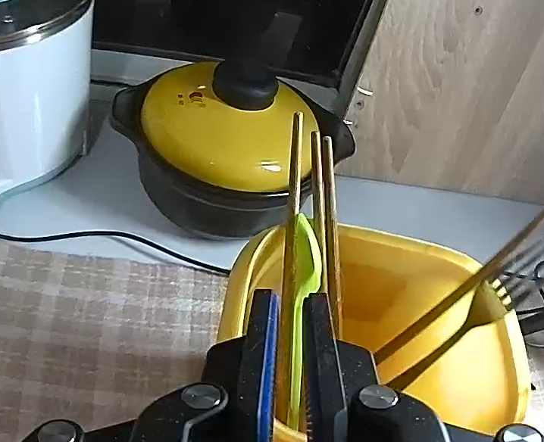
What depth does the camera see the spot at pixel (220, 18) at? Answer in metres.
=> Approx. 0.48 m
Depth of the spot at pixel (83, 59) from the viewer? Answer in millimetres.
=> Approx. 340 mm
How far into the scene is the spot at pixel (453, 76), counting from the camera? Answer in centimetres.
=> Approx. 43 cm
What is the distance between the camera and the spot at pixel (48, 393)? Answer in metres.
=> Approx. 0.27 m
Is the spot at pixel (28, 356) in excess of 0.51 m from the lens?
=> No
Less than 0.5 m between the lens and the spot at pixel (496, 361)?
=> Yes
